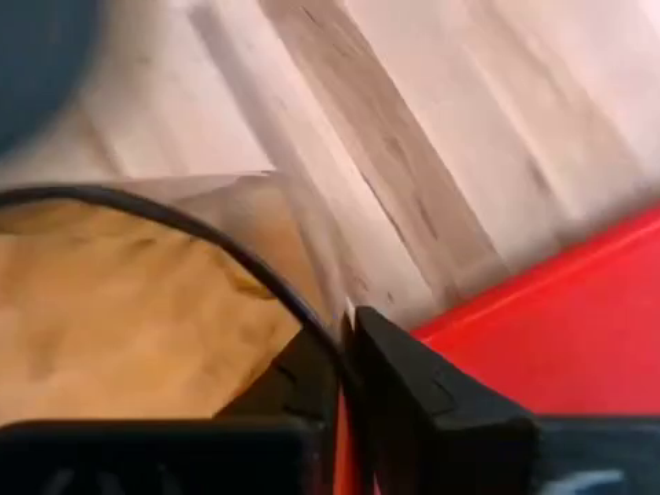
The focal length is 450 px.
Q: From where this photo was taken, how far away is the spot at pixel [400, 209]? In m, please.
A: 0.270 m
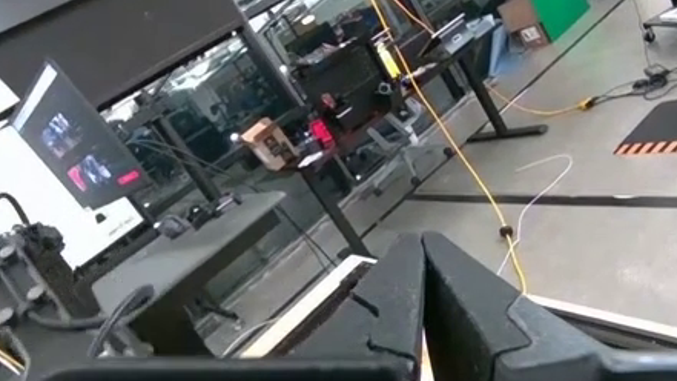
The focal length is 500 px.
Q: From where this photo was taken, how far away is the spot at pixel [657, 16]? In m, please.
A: 3.786 m
